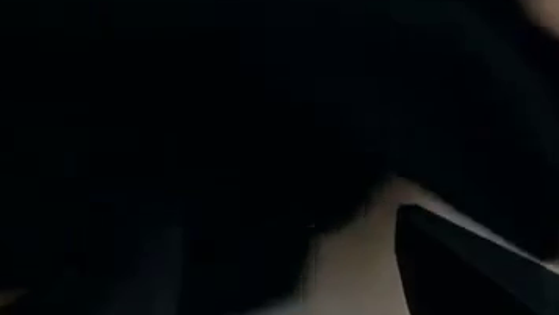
How far is the black garment at column 88, row 47 laterally from where the fingertips are in m?
left: 0.055
Up or down, in the image from the gripper's camera, to point the fingers at the black garment at column 88, row 47?
up
Estimate how much forward motion is left before the fingertips draw even with the black garment at column 88, row 47. Measure in m. Just the number.
0.050
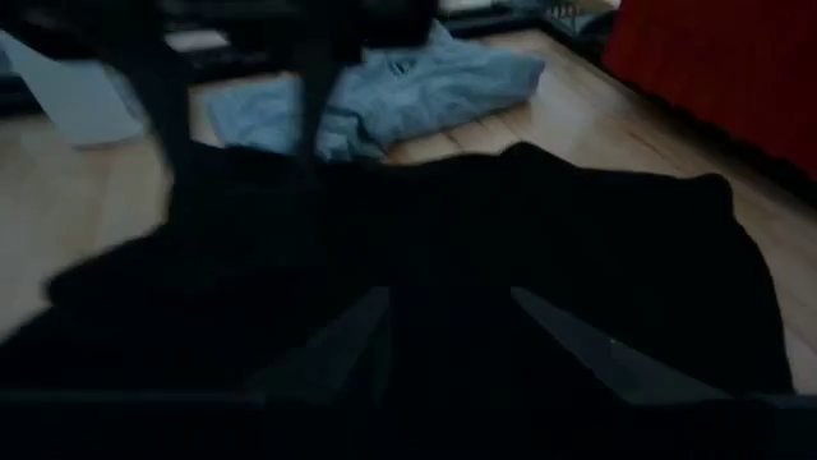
How far is the cloth at column 415, row 91 laterally from where the fingertips are in m?
left: 0.005
Up or down, in the image from the gripper's camera, to point the fingers at the cloth at column 415, row 91?
up
Estimate how much forward motion is left before the fingertips draw even with the cloth at column 415, row 91. Measure in m. Just the number.
0.347
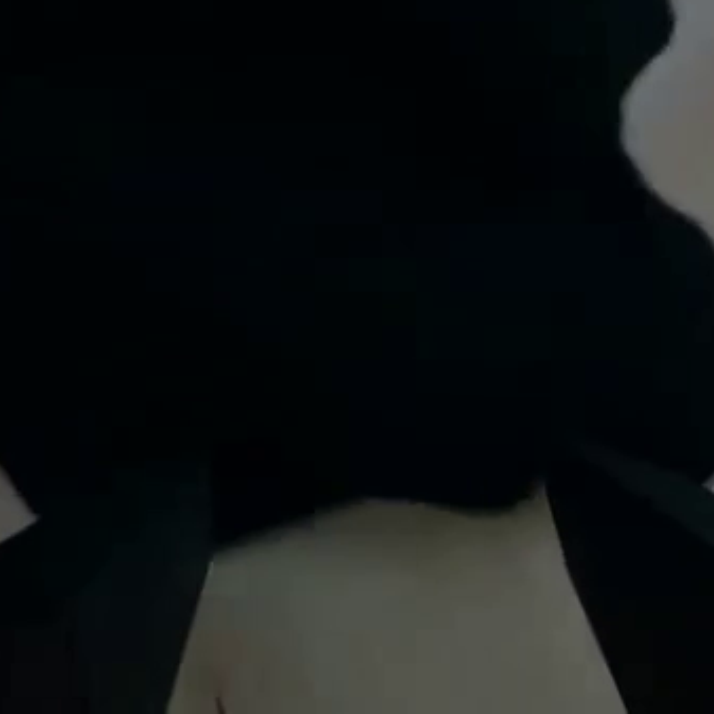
How far is the black garment at column 256, row 210 laterally from where the fingertips are in m?
left: 0.024
Up or down, in the image from the gripper's camera, to point the fingers at the black garment at column 256, row 210?
up
Estimate how much forward motion is left before the fingertips draw even with the black garment at column 256, row 210. Measure in m. Just the number.
0.053
